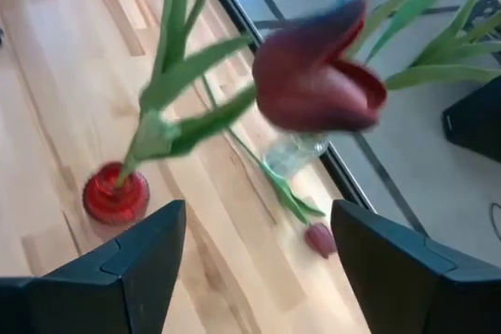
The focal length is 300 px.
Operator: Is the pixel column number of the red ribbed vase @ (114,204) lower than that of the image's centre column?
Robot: yes
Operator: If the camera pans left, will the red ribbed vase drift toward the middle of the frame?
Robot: yes
